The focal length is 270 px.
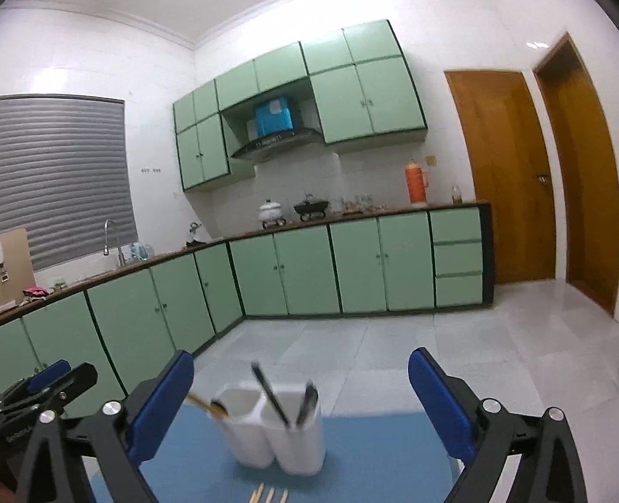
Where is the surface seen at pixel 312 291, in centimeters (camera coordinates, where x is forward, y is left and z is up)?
(211.1, -2.5, -31.9)

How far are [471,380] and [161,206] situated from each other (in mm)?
2706

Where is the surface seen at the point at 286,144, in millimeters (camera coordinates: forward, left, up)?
(2160, 194, 922)

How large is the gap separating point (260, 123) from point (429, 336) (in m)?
2.198

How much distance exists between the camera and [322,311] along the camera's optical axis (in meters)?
2.114

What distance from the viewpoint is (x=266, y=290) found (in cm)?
226.1

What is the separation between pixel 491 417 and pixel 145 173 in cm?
266.3

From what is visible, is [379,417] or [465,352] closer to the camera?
[379,417]

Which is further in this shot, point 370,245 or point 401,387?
point 370,245

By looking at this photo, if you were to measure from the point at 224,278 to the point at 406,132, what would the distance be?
1.883 m

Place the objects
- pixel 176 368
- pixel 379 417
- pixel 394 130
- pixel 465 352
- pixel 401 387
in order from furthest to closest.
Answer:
pixel 394 130, pixel 465 352, pixel 401 387, pixel 379 417, pixel 176 368

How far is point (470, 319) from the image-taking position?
61.92 inches

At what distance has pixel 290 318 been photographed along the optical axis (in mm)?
2261

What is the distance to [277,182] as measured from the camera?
2590 mm

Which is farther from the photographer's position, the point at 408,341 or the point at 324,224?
the point at 324,224

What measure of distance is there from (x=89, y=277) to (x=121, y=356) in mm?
735

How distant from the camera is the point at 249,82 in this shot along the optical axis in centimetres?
200.2

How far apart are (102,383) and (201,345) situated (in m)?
0.864

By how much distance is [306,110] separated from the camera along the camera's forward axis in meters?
2.355

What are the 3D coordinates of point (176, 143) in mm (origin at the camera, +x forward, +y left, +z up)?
(2429, 1394, 1181)

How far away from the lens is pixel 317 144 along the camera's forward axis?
237.6cm

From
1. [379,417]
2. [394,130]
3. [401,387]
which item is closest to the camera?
[379,417]

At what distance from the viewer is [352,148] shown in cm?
211.9
